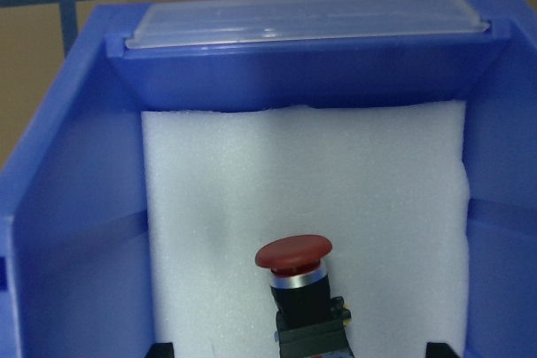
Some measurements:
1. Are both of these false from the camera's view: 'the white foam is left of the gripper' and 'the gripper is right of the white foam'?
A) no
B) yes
B) yes
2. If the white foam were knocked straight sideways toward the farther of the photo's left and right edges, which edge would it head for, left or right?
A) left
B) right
A) left
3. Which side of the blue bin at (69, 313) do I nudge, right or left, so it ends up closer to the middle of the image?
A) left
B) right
A) left
